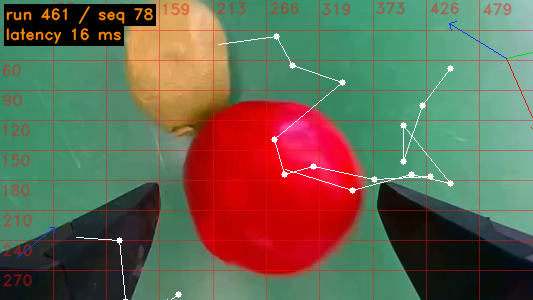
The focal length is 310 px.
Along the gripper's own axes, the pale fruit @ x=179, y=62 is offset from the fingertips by 1.5 inches to the left, 1.8 inches up and 1.1 inches forward.
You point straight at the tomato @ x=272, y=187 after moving 0.1 inches to the left and 0.3 inches up.
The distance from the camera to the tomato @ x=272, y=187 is 4.0 inches.
